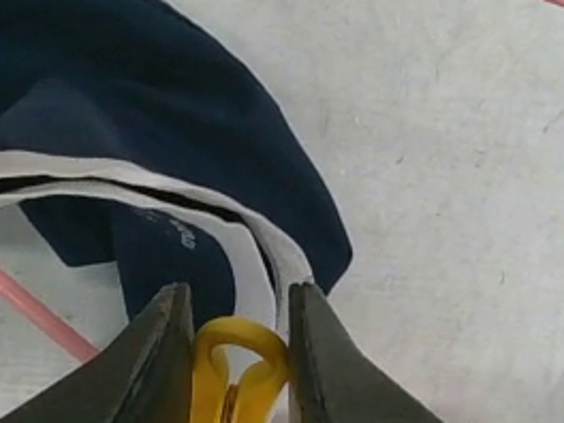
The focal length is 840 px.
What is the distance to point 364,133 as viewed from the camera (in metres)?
0.343

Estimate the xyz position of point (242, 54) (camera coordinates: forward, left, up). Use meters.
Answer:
(0.326, 0.015, 0.061)

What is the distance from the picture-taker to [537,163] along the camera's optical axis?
0.368m

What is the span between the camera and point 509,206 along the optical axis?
36.6 centimetres

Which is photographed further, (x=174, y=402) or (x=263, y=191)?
(x=263, y=191)

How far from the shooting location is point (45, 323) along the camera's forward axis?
1.012ft

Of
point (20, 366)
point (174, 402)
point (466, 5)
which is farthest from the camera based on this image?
point (466, 5)

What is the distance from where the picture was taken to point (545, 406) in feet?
1.243

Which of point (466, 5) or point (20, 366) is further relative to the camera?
point (466, 5)

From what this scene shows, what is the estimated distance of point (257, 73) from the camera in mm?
328

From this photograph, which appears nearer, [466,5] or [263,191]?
[263,191]

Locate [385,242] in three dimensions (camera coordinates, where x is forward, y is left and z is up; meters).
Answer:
(0.350, -0.043, -0.013)

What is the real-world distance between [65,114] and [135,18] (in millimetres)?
43

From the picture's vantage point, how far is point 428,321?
0.358m

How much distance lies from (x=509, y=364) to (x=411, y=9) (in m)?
0.160

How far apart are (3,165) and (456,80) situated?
0.188 m

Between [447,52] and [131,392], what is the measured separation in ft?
0.935

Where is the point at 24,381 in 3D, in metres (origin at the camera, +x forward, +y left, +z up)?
(0.311, 0.096, -0.063)

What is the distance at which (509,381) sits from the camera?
0.372 meters

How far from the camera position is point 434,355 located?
1.183ft

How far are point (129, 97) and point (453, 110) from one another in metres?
0.138

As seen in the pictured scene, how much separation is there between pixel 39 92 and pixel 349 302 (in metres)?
0.147

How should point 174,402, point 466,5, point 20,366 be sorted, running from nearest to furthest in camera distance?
point 174,402 → point 20,366 → point 466,5
